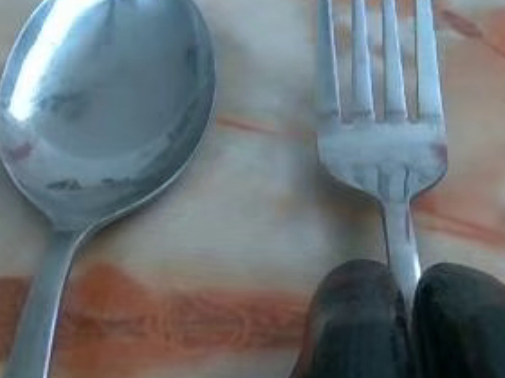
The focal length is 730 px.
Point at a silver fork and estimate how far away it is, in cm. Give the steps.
Position in the image: (390, 155)
Edge pixels: (317, 131), (443, 126)
Size in pixels = √((443 - 317)² + (131 - 126)²) = 126 px
Physical size ≈ 2.4 cm
Depth = focal length × physical size / size in pixels = 730 × 2.4 / 126 = 13.9 cm
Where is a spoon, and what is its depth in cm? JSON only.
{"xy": [109, 74], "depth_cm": 12.7}
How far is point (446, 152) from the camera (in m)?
0.133
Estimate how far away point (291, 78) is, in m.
0.150
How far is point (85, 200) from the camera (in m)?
0.122
